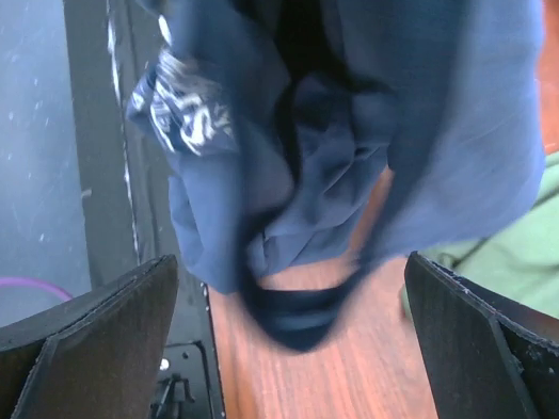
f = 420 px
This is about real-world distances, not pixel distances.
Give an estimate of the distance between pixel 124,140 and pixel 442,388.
~38.6 centimetres
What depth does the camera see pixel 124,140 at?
~42.1 centimetres
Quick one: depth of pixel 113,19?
~43.5 centimetres
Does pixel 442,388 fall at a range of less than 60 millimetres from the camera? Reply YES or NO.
NO
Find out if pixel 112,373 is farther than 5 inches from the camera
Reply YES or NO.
NO
